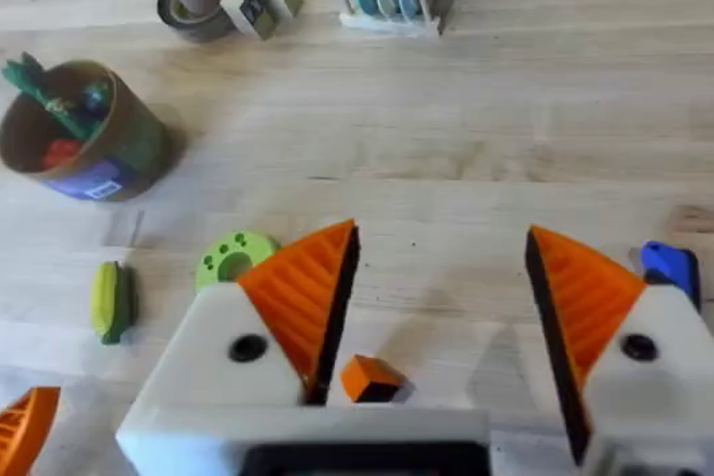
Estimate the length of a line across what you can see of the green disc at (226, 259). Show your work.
True size ≈ 8.7 cm
Edges: (195, 282), (262, 235)
Size in pixels = √((262 − 195)² + (282 − 235)²) = 82 px
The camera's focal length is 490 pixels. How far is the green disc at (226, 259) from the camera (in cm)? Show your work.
Distance from the camera = focal length × true size / size in pixels = 490 × 8.7 / 82 = 52.0 cm
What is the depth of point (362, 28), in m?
0.591
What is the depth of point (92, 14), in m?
0.709
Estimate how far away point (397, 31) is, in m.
0.577
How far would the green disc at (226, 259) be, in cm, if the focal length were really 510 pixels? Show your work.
Distance from the camera = focal length × true size / size in pixels = 510 × 8.7 / 82 = 54.1 cm
